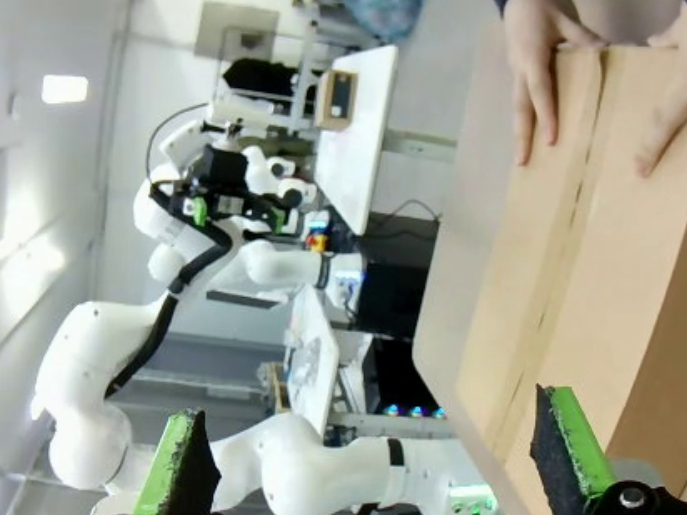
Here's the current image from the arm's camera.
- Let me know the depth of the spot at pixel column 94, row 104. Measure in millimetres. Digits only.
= 5036
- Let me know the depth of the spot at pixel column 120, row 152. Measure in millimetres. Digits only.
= 6030
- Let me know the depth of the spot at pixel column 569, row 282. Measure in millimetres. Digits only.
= 430
